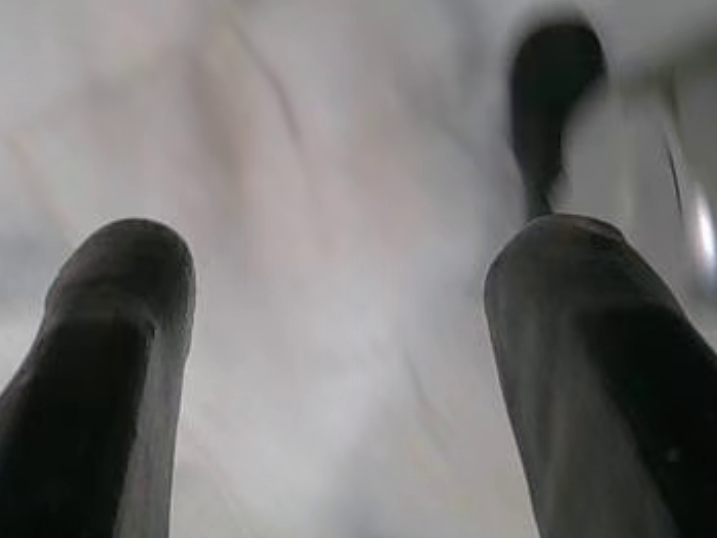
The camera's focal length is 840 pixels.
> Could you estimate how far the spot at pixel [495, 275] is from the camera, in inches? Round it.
Maybe 4 inches.
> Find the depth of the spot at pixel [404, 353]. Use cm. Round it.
Depth: 64 centimetres.
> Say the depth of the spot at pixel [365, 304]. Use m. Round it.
0.63 metres or so.
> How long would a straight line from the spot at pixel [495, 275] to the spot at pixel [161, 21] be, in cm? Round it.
It's about 53 centimetres.
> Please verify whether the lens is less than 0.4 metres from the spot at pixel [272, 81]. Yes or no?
no
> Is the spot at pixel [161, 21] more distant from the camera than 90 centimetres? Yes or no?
no
